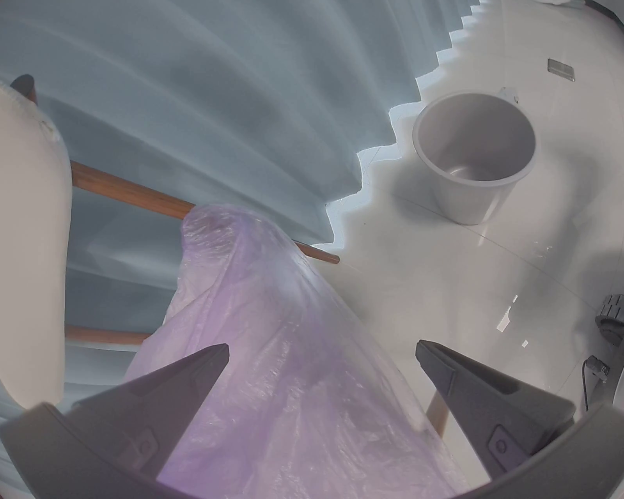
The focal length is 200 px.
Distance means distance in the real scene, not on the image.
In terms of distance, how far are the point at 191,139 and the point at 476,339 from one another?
0.76 meters

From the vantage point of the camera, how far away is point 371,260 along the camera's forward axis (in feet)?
2.12

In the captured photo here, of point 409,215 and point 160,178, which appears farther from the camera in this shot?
point 409,215

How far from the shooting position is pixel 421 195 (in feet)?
1.89

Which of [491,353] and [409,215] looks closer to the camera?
[491,353]

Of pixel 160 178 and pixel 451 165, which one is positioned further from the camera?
pixel 451 165

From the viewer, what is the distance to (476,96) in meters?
0.28

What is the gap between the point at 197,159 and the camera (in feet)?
1.06

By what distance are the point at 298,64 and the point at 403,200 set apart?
492mm

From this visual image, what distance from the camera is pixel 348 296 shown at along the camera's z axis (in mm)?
676

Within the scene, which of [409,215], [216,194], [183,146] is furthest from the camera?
[409,215]

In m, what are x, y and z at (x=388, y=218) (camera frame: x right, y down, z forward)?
(0.251, -0.102, 0.637)

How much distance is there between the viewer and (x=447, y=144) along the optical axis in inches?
16.68

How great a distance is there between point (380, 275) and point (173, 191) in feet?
1.92

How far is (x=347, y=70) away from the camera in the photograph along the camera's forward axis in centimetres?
40.1

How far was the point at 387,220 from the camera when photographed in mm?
638

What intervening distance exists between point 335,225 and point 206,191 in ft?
1.64

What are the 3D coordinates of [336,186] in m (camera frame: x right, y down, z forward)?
(0.083, -0.216, 0.672)

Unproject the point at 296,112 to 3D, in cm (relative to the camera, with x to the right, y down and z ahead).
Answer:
(-3.5, -29.8, 38.7)

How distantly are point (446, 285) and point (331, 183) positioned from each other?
47.1cm

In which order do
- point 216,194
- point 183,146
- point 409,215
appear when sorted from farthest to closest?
point 409,215 > point 216,194 > point 183,146

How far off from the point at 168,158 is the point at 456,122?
0.62 metres

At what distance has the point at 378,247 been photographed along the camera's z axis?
640 millimetres
